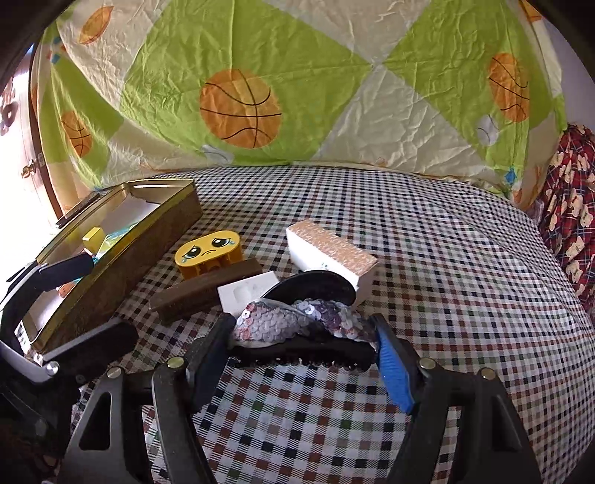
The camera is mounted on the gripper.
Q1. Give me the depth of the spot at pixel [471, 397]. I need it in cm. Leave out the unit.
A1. 5.2

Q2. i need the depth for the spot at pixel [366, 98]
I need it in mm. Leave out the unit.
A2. 304

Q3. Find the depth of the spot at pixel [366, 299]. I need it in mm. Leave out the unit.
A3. 182

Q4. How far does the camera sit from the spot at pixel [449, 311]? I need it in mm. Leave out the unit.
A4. 164

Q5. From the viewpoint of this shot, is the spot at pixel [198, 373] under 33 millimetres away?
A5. no

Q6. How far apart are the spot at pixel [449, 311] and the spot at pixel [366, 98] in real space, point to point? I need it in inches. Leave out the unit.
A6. 13.5

